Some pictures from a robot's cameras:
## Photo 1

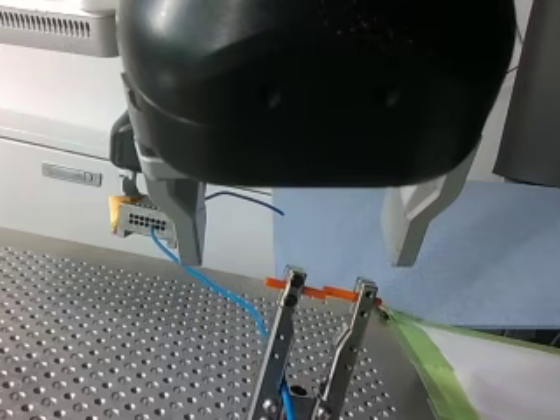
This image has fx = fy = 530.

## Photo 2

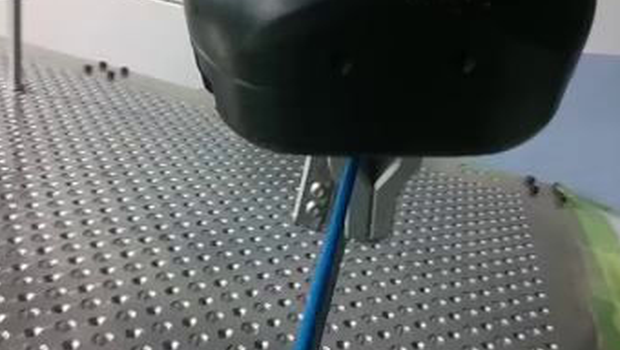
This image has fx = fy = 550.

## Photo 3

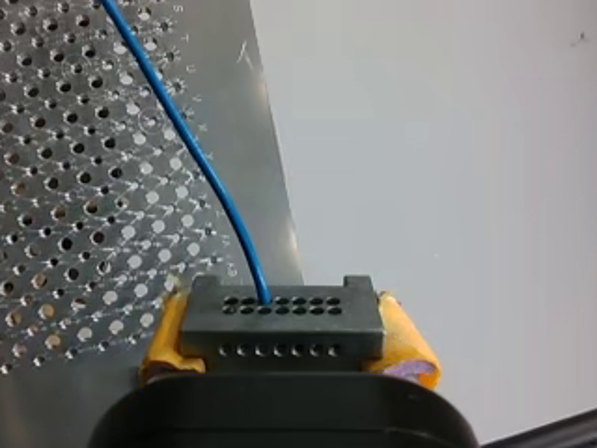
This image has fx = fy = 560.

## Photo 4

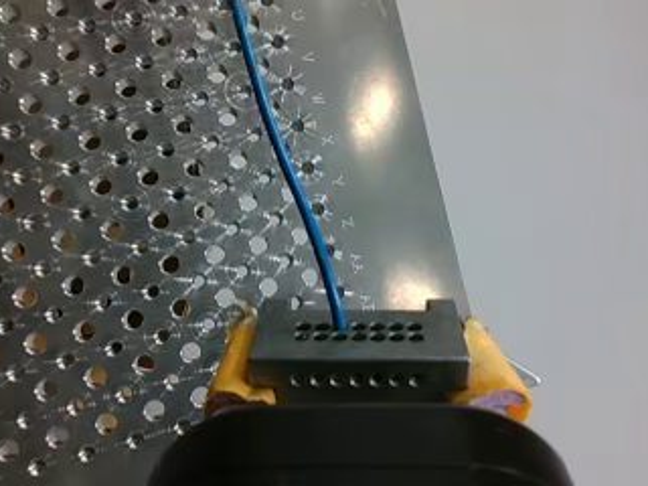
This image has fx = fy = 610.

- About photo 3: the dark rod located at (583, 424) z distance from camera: 19 inches
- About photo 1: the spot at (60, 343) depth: 16 inches
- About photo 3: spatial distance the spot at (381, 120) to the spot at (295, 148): 7 inches
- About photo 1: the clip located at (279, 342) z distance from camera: 7 inches
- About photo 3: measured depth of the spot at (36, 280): 14 inches
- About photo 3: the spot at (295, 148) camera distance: 42 inches
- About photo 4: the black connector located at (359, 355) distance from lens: 4 inches
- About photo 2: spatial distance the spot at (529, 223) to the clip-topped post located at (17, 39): 21 inches
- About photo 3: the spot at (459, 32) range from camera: 46 inches
